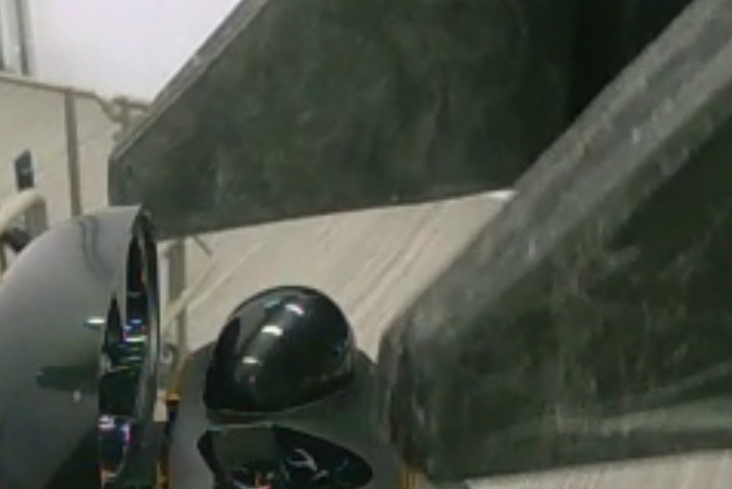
(1) Hey, how wide's the small black earbud seen at (281, 358) (mm)? Digits only.
Solution: 15
